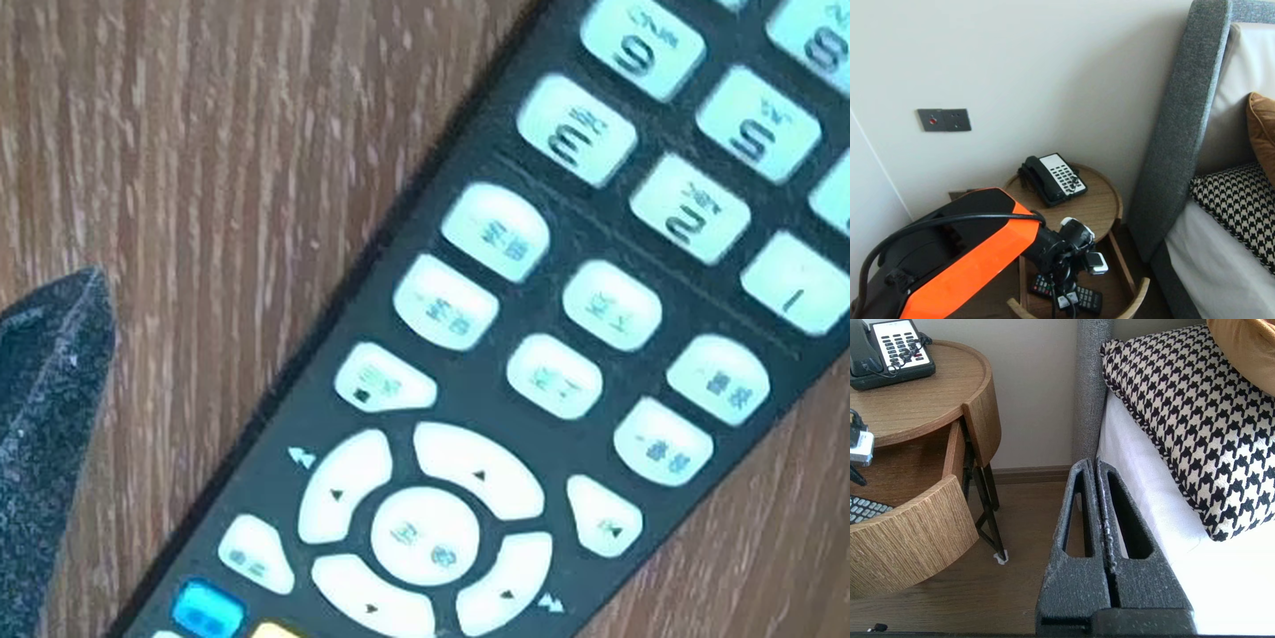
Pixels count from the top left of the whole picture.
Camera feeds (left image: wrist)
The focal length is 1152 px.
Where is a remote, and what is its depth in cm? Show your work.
Pixel: (678, 239)
Opposite edges: (475, 91), (799, 394)
Apparent size = sqrt((799 - 475)^2 + (394 - 91)^2) = 444 px
True size: about 4.7 cm
Distance from the camera = focal length * true size / apparent size = 1152 * 4.7 / 444 = 12.2 cm
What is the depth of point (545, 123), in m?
0.113
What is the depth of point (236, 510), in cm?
14.0
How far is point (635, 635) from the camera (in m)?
0.164
